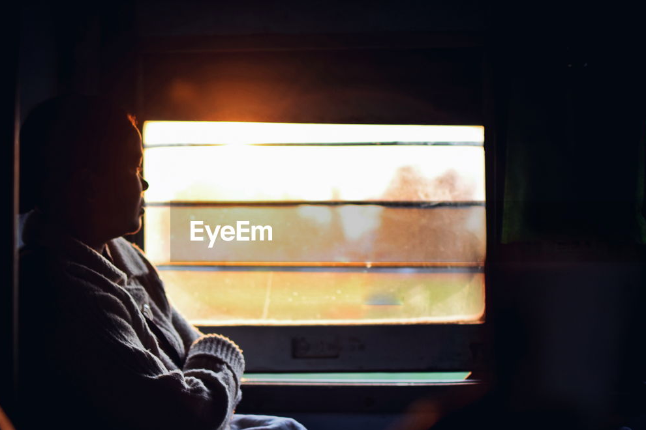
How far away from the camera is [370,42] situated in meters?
2.08

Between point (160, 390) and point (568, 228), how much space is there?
1.78 metres

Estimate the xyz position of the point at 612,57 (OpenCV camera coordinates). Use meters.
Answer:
(1.25, -0.68, 2.12)

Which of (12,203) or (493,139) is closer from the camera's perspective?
(12,203)

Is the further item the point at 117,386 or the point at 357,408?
the point at 357,408

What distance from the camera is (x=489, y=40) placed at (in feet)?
6.87

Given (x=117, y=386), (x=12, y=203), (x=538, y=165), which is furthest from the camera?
(x=538, y=165)

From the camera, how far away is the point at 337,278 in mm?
2120

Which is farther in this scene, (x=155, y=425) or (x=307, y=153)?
(x=307, y=153)

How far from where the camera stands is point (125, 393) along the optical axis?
0.80 m

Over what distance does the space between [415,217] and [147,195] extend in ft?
4.02

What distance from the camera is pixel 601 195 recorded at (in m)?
2.02

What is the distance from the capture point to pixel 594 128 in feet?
6.74

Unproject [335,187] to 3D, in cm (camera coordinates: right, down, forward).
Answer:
(5, -12, 213)

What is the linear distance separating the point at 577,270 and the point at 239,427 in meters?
1.57

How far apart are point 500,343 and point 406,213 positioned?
694 mm

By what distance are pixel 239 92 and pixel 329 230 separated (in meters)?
0.74

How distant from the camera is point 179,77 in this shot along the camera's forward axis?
81.6 inches

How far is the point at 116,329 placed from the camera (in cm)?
84

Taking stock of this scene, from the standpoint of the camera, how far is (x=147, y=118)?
2066mm

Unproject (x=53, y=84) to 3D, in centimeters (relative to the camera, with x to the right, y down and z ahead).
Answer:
(-112, -55, 190)

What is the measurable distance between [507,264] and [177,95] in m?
1.64

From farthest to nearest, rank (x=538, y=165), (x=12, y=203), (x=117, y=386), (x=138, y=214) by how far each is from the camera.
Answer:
(x=538, y=165) → (x=138, y=214) → (x=117, y=386) → (x=12, y=203)
